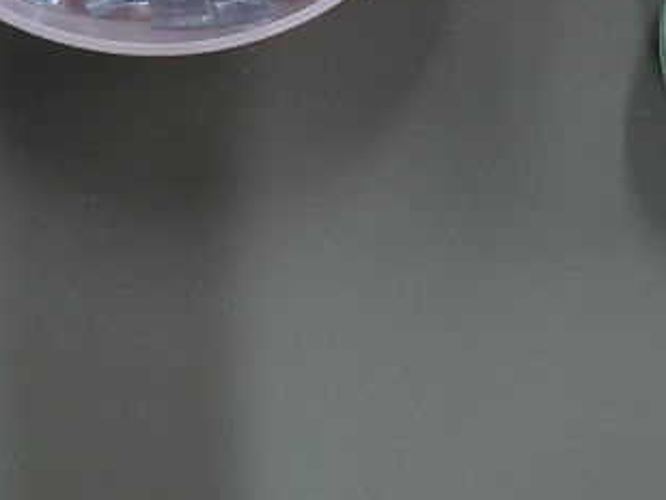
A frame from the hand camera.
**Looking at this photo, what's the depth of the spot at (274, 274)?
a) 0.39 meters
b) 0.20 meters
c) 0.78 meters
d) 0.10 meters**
a) 0.39 meters

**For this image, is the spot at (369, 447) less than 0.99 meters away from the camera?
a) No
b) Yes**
b) Yes

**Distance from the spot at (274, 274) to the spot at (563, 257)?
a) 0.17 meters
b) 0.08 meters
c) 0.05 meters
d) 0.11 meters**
d) 0.11 meters

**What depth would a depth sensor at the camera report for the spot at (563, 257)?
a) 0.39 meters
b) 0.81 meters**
a) 0.39 meters

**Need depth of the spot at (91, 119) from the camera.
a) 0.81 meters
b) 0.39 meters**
b) 0.39 meters

